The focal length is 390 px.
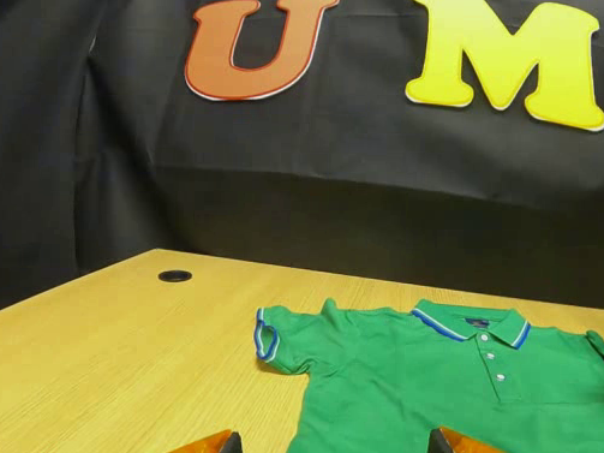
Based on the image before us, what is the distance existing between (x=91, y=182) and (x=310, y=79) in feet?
1.68

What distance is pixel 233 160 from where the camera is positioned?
666 millimetres

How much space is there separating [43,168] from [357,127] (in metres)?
0.65

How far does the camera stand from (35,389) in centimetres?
24.0

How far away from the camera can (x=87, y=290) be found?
1.578 feet

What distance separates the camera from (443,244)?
591 millimetres

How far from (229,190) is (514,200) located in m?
0.48

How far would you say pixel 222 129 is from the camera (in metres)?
0.67

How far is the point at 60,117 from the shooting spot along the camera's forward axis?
69.9 cm

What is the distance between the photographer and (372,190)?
60.3cm

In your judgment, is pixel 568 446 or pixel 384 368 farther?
pixel 384 368

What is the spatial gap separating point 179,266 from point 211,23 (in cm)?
56.0

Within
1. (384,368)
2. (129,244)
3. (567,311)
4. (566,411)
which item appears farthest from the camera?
(129,244)

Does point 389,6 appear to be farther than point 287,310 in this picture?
Yes

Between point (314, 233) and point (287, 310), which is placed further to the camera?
point (314, 233)

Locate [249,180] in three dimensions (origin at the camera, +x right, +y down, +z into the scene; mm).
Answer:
(-92, -91, 661)

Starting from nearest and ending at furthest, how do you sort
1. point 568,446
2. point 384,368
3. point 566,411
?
point 568,446
point 566,411
point 384,368

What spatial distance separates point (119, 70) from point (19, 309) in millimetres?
595

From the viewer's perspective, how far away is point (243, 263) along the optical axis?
2.219 feet

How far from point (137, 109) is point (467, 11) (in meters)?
0.65

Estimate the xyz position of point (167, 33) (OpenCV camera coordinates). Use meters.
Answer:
(-0.296, -0.483, 0.696)

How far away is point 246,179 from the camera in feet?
2.17

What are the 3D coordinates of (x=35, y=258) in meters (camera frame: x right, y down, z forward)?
(-0.575, 0.049, 0.679)
